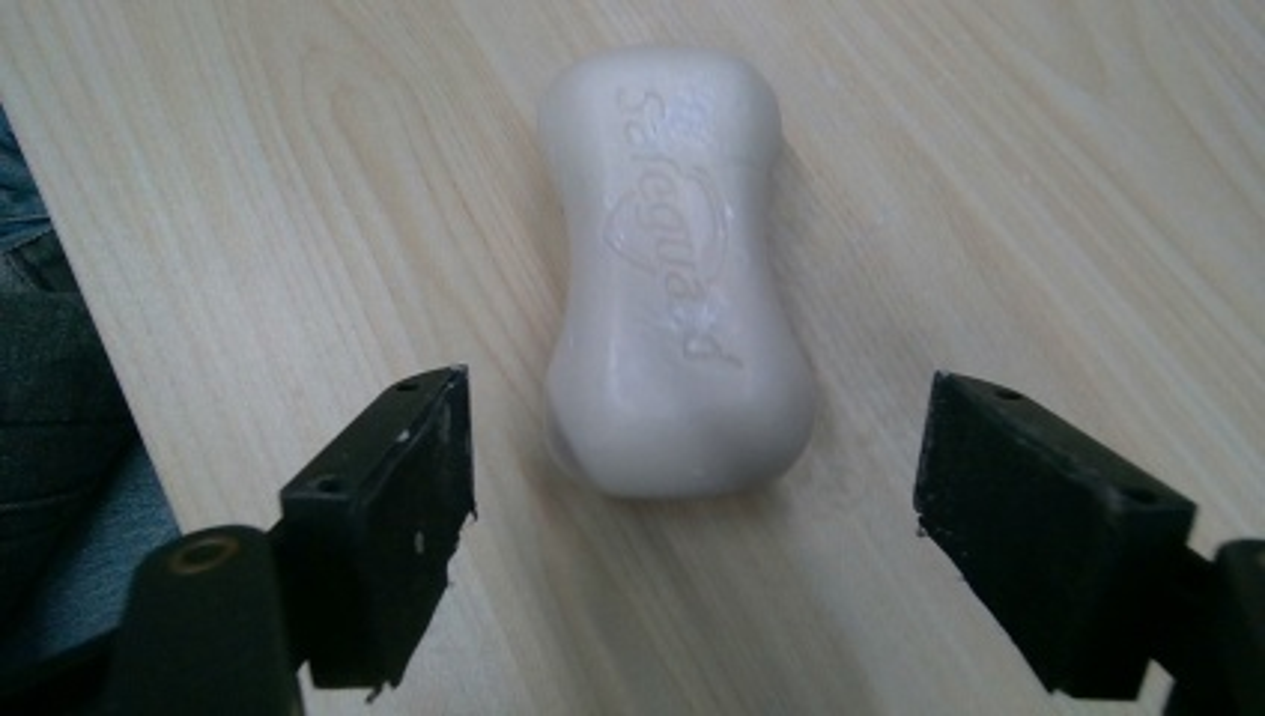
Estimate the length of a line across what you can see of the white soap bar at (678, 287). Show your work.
Real span ≈ 8.9 cm
Endpoints: (671, 50), (686, 497)
Span in the image = √((686 - 671)² + (497 - 50)²) = 447 px
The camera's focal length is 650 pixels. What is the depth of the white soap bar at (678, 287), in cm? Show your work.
Distance = focal length × real span / span in the image = 650 × 8.9 / 447 = 12.9 cm
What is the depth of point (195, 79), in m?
0.158
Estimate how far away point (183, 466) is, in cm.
13.9
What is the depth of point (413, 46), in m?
0.161
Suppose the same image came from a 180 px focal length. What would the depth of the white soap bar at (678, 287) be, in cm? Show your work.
Distance = focal length × real span / span in the image = 180 × 8.9 / 447 = 3.6 cm
